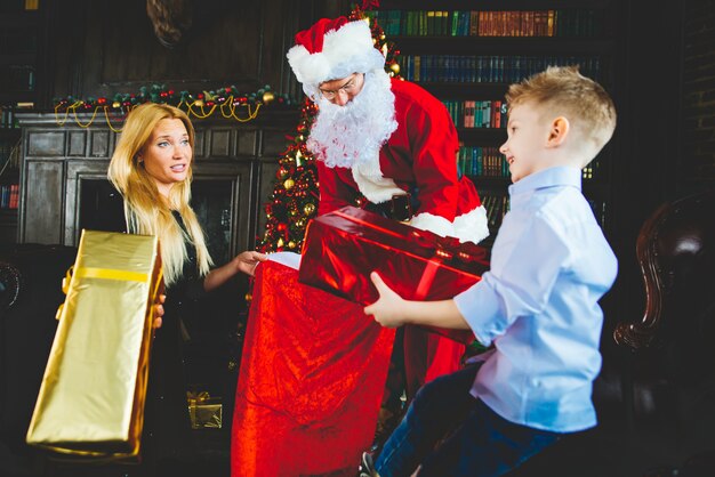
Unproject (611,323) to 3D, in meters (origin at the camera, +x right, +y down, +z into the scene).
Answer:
(1.11, 0.37, 2.54)

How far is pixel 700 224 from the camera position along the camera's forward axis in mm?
1628

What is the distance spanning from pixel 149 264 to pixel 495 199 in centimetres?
288

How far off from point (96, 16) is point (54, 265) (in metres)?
3.51

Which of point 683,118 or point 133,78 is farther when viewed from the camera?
point 133,78

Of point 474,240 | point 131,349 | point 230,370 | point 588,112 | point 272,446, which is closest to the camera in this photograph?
point 588,112

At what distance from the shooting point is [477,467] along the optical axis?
99 centimetres

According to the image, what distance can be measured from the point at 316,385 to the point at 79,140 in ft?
11.4

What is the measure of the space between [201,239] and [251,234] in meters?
2.01

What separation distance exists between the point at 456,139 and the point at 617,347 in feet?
3.13

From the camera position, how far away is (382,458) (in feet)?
3.68

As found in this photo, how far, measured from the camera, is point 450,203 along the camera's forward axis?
6.38 feet

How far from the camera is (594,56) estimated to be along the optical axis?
388cm

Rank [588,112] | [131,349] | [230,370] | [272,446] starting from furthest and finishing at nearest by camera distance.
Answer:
1. [230,370]
2. [272,446]
3. [131,349]
4. [588,112]

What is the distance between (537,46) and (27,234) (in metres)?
3.99

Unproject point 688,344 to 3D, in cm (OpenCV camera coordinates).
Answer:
(89, 28, 155)

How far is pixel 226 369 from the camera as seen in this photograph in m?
3.41

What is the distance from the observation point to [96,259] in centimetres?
145

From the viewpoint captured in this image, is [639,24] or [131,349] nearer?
[131,349]

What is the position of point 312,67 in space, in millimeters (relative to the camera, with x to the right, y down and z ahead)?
(-162, -613, 2076)

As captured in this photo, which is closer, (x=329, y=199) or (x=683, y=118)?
(x=329, y=199)

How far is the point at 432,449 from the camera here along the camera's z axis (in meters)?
1.09

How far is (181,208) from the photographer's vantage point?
6.90ft
